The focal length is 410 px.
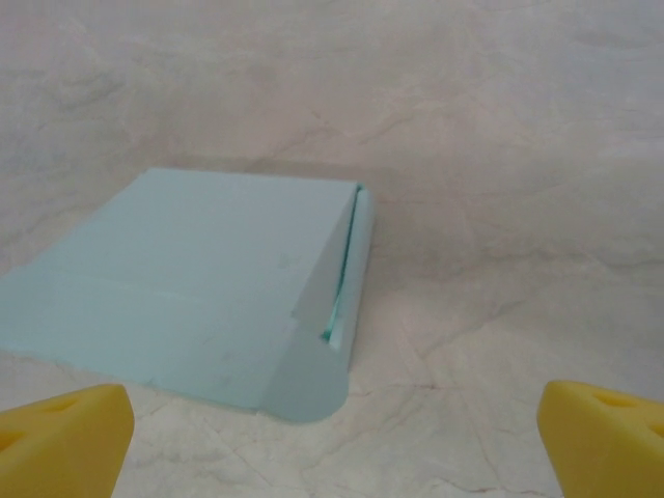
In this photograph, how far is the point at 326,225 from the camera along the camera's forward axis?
0.201 metres

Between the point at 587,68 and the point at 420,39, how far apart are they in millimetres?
112

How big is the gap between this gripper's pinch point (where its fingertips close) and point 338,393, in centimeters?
6.2

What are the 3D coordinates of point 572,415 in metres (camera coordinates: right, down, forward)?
(0.049, 0.033, 0.081)

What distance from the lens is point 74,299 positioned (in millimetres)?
172

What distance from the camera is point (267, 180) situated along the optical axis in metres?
0.239

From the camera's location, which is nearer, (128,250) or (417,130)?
(128,250)

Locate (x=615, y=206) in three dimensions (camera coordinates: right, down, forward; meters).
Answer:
(0.165, -0.025, 0.231)

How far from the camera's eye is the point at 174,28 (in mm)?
364

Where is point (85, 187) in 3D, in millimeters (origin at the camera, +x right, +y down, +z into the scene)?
(-198, -52, 331)

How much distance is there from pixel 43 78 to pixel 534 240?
0.450m

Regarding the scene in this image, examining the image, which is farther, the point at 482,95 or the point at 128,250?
the point at 482,95

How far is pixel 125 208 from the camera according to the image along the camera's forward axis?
8.99 inches

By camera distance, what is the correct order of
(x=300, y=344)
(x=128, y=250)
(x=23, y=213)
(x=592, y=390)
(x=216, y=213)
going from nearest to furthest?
1. (x=592, y=390)
2. (x=300, y=344)
3. (x=128, y=250)
4. (x=216, y=213)
5. (x=23, y=213)

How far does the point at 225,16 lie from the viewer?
0.353 metres

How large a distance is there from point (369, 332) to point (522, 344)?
0.084 meters

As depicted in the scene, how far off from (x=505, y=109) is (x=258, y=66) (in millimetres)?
190

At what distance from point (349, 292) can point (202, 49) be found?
0.261 meters

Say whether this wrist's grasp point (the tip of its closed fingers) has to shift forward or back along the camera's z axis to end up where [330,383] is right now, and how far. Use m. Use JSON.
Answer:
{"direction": "forward", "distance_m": 0.058}

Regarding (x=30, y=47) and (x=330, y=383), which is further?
(x=30, y=47)

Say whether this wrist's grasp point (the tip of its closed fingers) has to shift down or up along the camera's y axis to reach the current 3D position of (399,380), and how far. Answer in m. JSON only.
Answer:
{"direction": "down", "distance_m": 0.038}

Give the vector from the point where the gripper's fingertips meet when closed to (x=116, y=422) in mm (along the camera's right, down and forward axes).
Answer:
(-47, 3, -4)

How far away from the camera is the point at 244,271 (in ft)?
0.583

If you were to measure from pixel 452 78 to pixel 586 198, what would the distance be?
0.390ft

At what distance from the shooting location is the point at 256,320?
15.5 cm

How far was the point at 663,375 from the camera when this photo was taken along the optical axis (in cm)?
20.1

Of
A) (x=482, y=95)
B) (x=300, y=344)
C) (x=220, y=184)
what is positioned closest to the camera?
(x=300, y=344)
